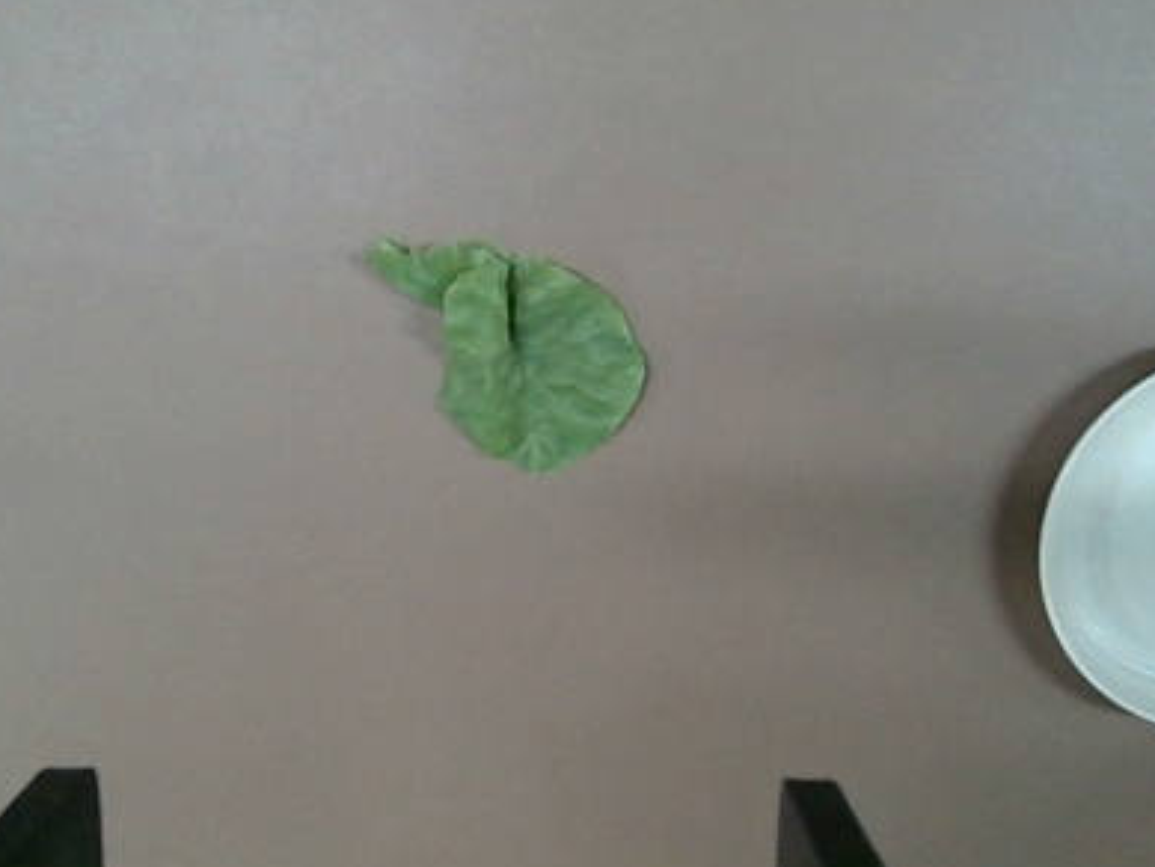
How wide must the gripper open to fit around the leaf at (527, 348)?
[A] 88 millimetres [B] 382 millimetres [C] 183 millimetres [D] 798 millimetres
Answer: A
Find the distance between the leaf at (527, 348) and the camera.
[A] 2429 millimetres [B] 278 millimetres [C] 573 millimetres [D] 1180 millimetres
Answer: C
